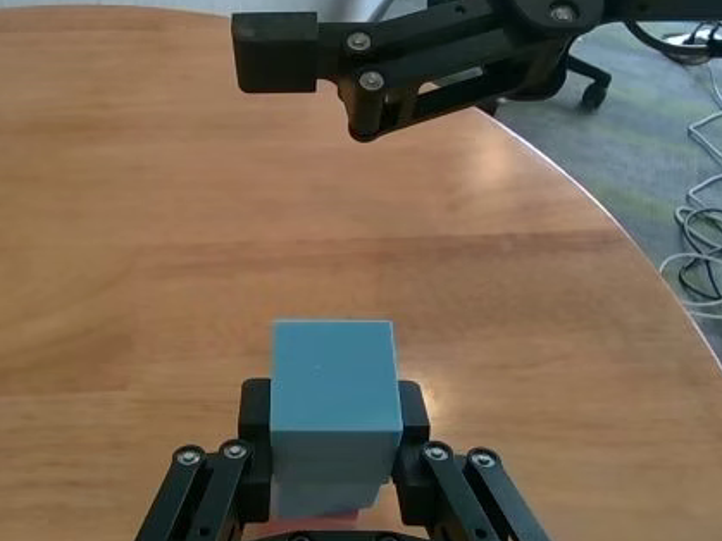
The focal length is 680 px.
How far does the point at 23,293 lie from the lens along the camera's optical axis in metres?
0.273

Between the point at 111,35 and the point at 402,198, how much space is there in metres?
0.228

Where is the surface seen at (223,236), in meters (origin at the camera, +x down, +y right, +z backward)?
(-0.016, -0.064, -0.309)

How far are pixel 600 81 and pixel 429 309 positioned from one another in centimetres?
172.7

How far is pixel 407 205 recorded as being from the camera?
0.340 meters

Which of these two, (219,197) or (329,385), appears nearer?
(329,385)

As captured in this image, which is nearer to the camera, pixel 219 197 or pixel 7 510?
pixel 7 510

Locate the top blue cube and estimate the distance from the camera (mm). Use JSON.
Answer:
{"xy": [335, 388], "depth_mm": 156}

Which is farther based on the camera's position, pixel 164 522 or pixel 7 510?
pixel 7 510

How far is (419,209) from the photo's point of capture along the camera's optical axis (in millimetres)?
339

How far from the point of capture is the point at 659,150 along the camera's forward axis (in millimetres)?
1739

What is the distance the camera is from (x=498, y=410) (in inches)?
10.52

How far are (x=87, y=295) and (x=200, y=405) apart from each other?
0.241ft

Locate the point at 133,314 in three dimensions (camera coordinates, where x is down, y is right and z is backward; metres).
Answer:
(0.018, -0.094, -0.274)

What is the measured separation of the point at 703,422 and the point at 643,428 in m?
0.025

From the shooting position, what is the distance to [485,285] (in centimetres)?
31.0

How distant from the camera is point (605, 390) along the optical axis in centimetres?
28.0

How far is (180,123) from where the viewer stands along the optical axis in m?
0.363
